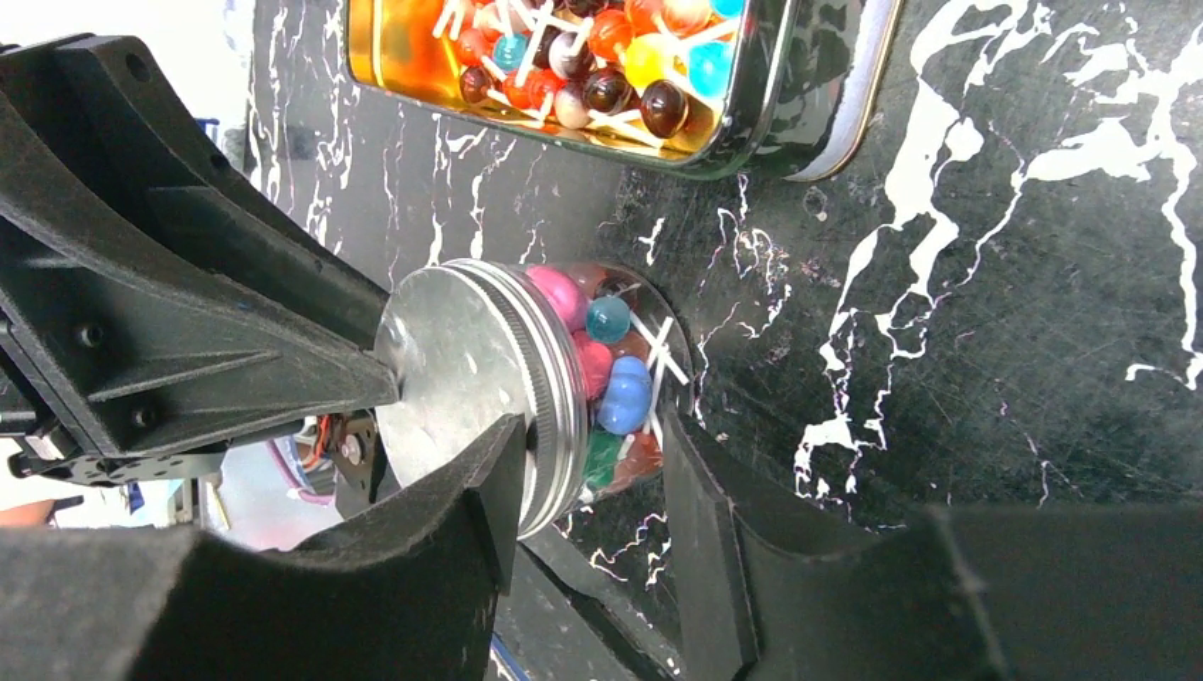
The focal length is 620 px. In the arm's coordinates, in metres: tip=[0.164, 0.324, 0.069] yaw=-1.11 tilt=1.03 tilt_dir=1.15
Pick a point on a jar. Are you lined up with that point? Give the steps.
Jar: at (541, 341)
Where the gripper would land if lowered straight down: (728, 389)
Offset right in the picture ≈ -0.017 m
Offset up in the picture ≈ 0.020 m
Picture right, in the arm's axes = (cos(yaw), sin(yaw)) = (cos(-1.11), sin(-1.11)) = (0.445, -0.896)
Picture up, in the arm's axes = (-sin(yaw), cos(yaw)) = (0.896, 0.445)
Move = offset right × picture right + offset up × picture up = -0.017 × (0.445, -0.896) + 0.020 × (0.896, 0.445) = (0.010, 0.024) m
Goal = tip + move = (0.164, 0.324) + (0.010, 0.024) = (0.174, 0.348) m
Length of the move = √(0.010² + 0.024²) = 0.026 m
Lined up (within 0.02 m)? 0.026 ≥ 0.02, so no
